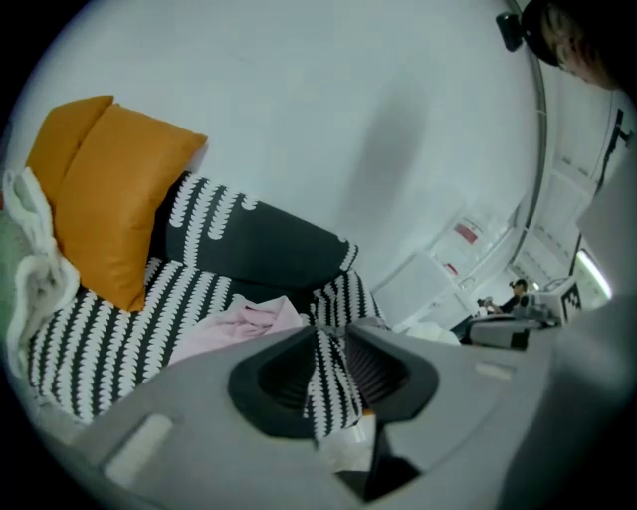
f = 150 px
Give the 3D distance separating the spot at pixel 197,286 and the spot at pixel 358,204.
26.8 inches
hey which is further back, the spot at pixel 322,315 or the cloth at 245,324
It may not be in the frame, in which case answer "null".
the spot at pixel 322,315
